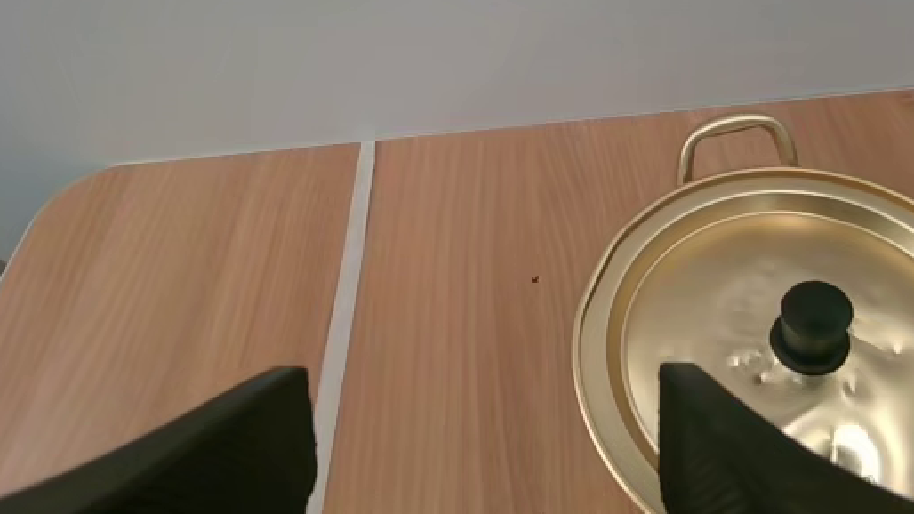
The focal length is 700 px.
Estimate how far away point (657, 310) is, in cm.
26.9
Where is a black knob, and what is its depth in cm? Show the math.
Location: (817, 313)
Opposite edges: (806, 374), (816, 282)
Size in the image = √((816 - 806)² + (374 - 282)²) = 93 px
Physical size ≈ 3.3 cm
Depth = focal length × physical size / size in the image = 700 × 3.3 / 93 = 24.8 cm
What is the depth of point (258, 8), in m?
0.361
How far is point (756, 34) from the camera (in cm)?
38.6
